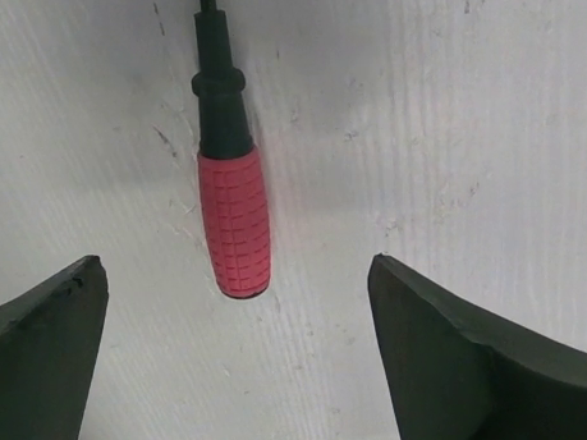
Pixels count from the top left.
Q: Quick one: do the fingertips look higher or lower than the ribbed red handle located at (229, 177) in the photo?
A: lower
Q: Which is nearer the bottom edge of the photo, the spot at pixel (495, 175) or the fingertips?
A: the fingertips
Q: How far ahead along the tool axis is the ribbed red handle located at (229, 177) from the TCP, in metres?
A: 0.030
